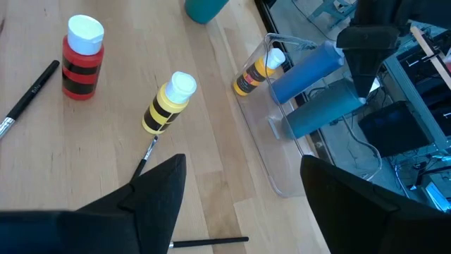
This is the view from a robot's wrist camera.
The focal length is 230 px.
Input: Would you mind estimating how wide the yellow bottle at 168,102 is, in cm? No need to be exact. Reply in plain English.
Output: In reality, the yellow bottle at 168,102 is 3 centimetres wide.
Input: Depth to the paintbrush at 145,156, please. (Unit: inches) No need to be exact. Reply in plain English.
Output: From the lens, the paintbrush at 145,156 is about 11 inches away.
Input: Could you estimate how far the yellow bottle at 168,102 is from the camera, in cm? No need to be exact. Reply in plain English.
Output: The yellow bottle at 168,102 appears at a camera distance of 24 centimetres.
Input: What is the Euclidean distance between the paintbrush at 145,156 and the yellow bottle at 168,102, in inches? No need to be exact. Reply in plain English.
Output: Taking depth into account, the paintbrush at 145,156 and the yellow bottle at 168,102 are 3 inches apart.
